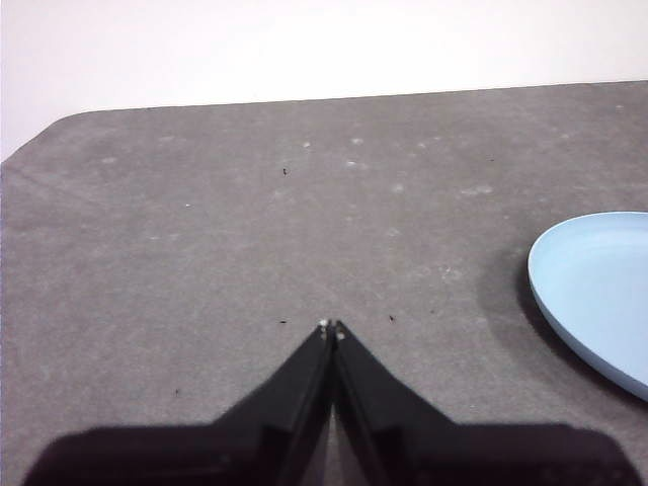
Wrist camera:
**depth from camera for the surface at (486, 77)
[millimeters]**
755

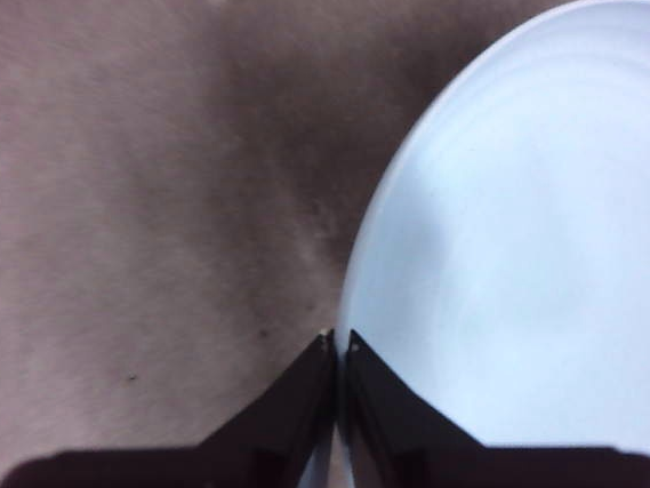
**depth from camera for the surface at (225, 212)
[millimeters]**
298

